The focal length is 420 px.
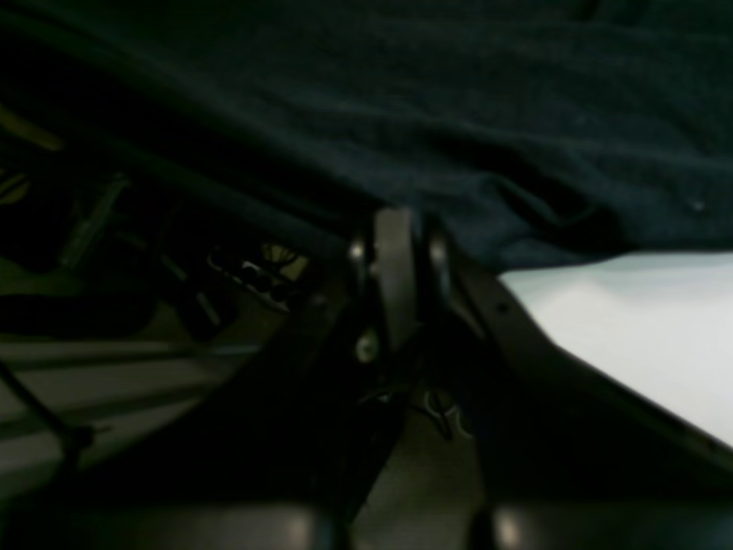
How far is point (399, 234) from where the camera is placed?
0.322 ft

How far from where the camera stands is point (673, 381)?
5.63 inches

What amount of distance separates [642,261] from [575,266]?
0.026 m

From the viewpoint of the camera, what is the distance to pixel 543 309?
156 millimetres

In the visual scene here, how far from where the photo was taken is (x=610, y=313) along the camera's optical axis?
0.151 meters

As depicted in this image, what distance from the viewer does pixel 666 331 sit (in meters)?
0.146

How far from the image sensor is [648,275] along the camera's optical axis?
0.149 m

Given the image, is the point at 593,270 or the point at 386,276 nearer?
the point at 386,276

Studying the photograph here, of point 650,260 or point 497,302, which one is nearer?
point 497,302

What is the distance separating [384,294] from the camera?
0.319 ft

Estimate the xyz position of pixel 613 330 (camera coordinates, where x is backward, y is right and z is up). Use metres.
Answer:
(-0.151, 0.095, -0.021)

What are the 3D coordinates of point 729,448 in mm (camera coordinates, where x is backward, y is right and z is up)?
(-135, 131, -63)

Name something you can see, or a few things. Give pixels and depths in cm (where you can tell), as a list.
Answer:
- white table [725,351]: 13.9 cm
- t-shirt [496,115]

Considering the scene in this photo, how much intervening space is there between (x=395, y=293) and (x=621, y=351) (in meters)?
0.107

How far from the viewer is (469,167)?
0.156 meters

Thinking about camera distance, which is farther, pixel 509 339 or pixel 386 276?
pixel 386 276

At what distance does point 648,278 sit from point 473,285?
0.109m

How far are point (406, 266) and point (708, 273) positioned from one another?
5.05 inches
